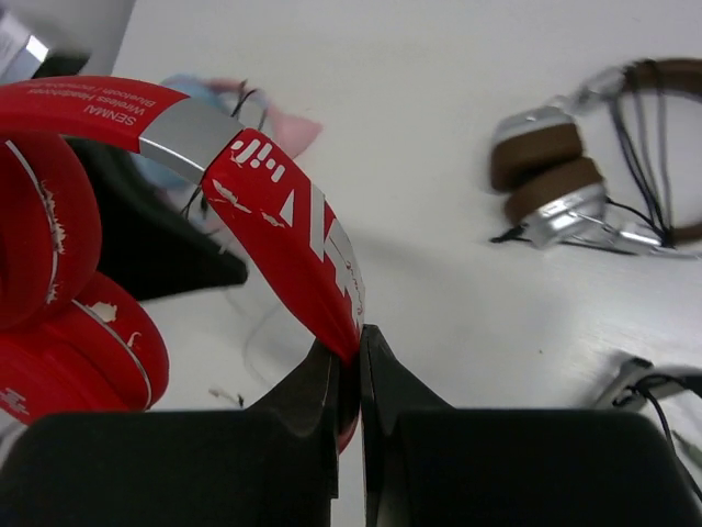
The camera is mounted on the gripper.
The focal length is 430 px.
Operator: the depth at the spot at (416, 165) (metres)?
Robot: 0.437
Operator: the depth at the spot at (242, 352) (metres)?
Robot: 0.492
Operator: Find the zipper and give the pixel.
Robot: can't see any zipper
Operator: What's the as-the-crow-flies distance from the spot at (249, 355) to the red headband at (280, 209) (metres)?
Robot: 0.426
